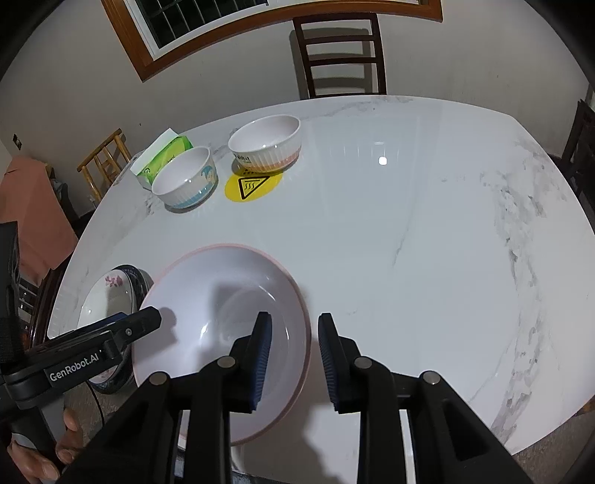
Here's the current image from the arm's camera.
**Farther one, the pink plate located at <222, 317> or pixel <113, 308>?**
Pixel <113, 308>.

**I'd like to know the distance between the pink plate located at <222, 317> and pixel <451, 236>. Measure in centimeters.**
27 cm.

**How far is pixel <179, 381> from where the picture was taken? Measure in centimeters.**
7 cm.

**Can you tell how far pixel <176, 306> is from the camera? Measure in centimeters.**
18 cm.

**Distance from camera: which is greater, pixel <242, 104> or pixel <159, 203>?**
Pixel <242, 104>.

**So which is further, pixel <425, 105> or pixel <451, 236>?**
Pixel <425, 105>.

